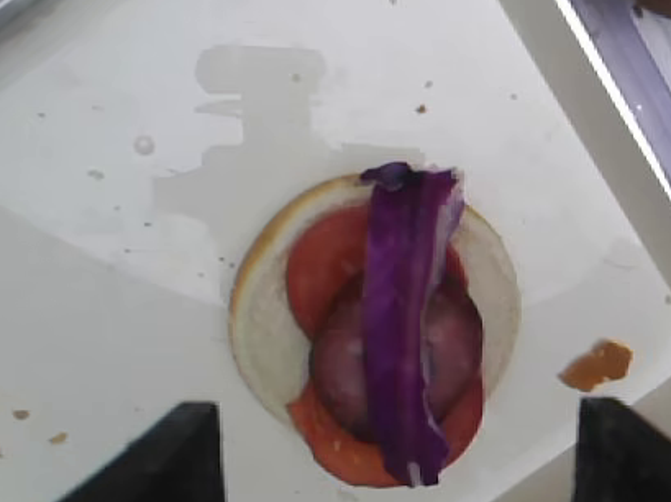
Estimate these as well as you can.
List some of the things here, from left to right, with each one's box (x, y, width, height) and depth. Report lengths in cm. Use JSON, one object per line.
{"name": "bread bun", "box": [228, 176, 292, 249], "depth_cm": 25.1}
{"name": "tomato slice", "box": [285, 203, 181, 137], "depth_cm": 23.8}
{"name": "tomato slice", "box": [287, 376, 197, 111], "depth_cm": 25.7}
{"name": "sausage slice", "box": [310, 279, 174, 161], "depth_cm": 23.0}
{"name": "purple cabbage strip", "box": [363, 162, 101, 324], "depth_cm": 22.1}

